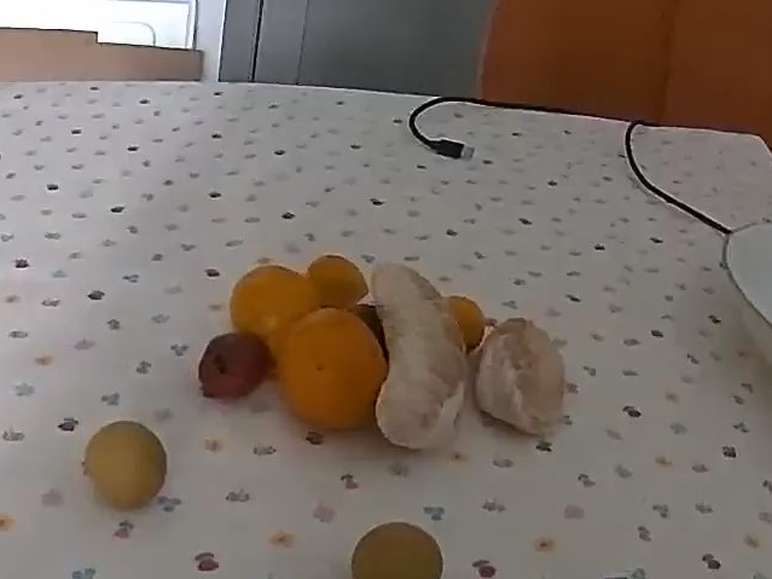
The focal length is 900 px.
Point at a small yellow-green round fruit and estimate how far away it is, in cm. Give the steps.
Pixel: (121, 457)
Opposite edges: (102, 428), (150, 500)
Span in the image = sqrt((150 - 102)**2 + (500 - 428)**2) = 87 px
Real span ~ 2.8 cm
Depth = focal length * real span / span in the image = 900 * 2.8 / 87 = 29.0 cm
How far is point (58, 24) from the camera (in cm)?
167.8
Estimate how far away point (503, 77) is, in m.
0.799
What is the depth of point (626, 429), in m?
0.354
